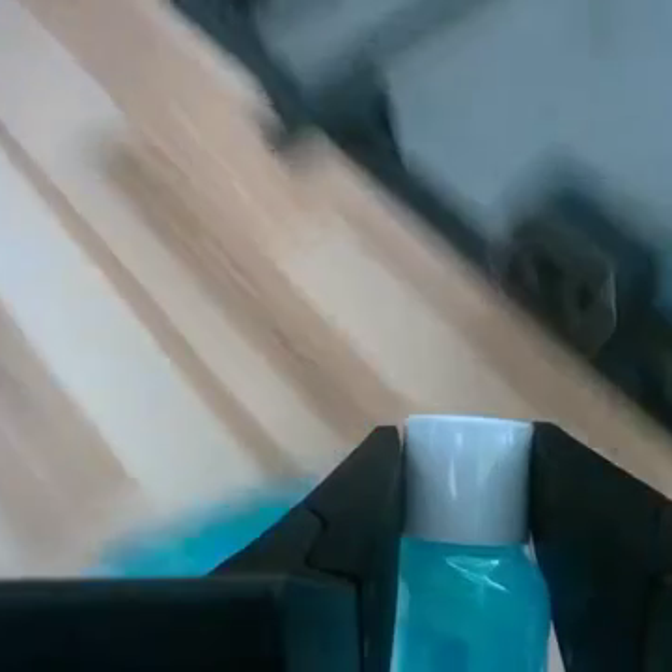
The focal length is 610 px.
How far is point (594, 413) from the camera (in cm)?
21.2
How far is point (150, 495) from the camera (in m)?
0.20
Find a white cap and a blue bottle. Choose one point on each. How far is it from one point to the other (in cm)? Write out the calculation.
White cap: at (465, 448), depth ≈ 9.5 cm
Blue bottle: at (473, 603), depth ≈ 9.0 cm
Gap across the image ≈ 2.2 cm
Depth gap = 9.5 - 9.0 = 0.5 cm
Total distance = √(gap across the image² + depth gap²) = √(2.2² + 0.5²) = 2.3 cm
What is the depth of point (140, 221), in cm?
24.2
